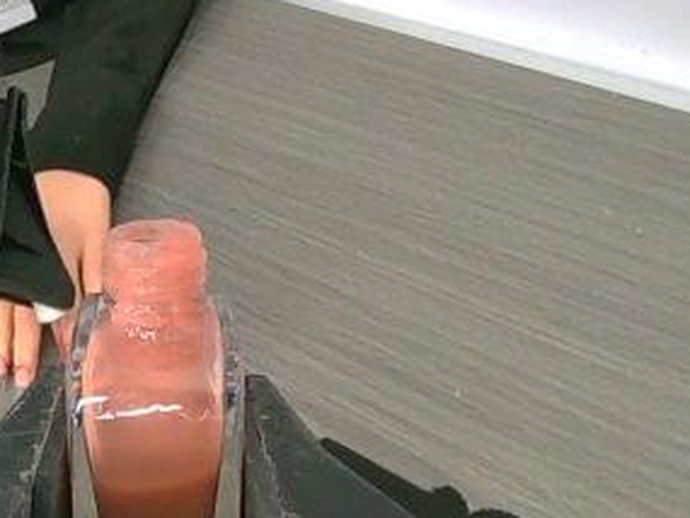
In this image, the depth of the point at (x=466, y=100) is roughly 26.5 inches.
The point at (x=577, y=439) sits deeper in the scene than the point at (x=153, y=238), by 14.7 inches.
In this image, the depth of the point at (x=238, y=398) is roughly 4.4 inches.
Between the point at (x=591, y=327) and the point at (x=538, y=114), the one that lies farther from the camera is the point at (x=538, y=114).
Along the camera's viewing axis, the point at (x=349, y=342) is 21.1 inches out.
